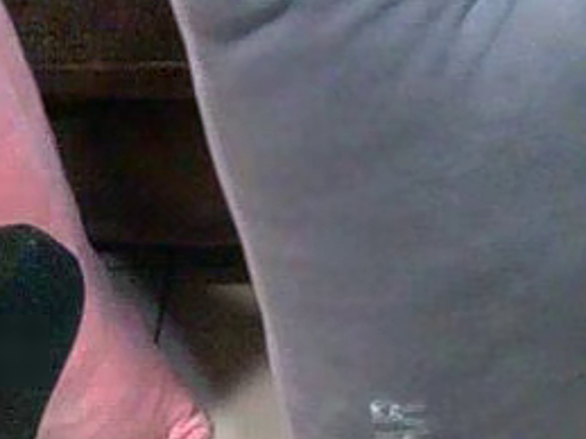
Point 100,7 is at a depth of 0.448 meters.
Seen from the camera, point 584,55 lies at a depth of 0.293 meters.
The camera sees point 44,351 at a depth of 0.092 meters.
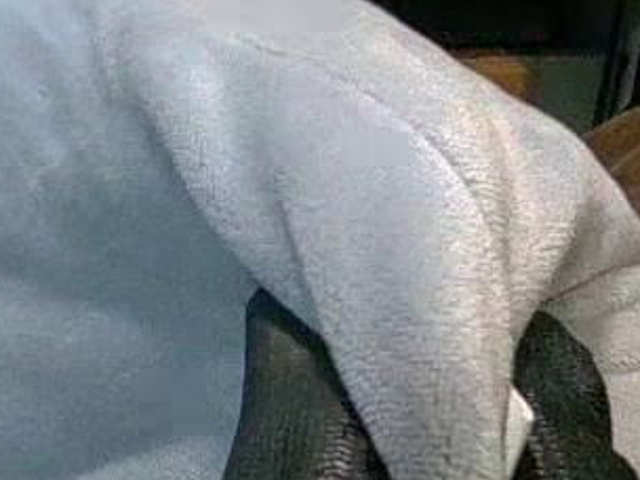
Point 516,453 is at a depth of 0.062 meters.
Seen from the camera, point 310,53 lies at a depth of 0.094 meters.
The camera sees point 7,129 at a depth of 0.132 meters.
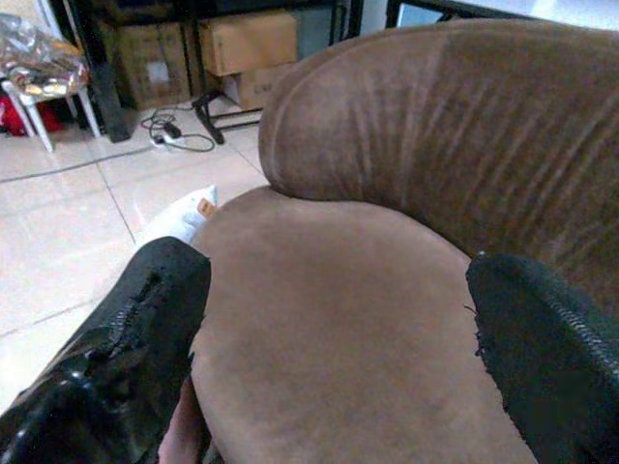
Point 242,235 is at a depth of 0.708 meters.
Seen from the camera, point 511,352 lies at a depth of 0.085 meters.
The camera sees point 435,35 at a depth of 0.732 meters.
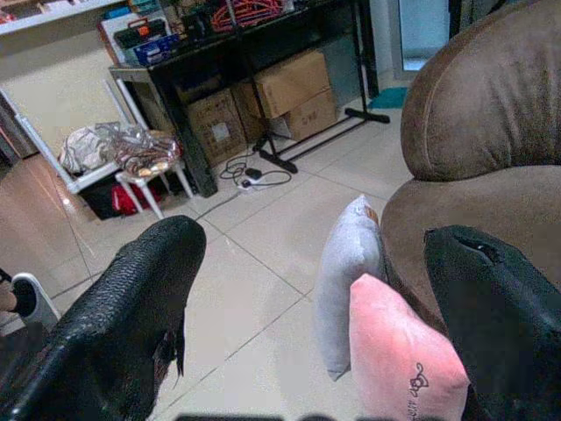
Point 442,374 is at a depth of 0.526 meters.
Seen from the camera, point 365,400 lies at a depth of 0.708 meters.
The camera sees point 458,403 at a depth of 0.539 meters.
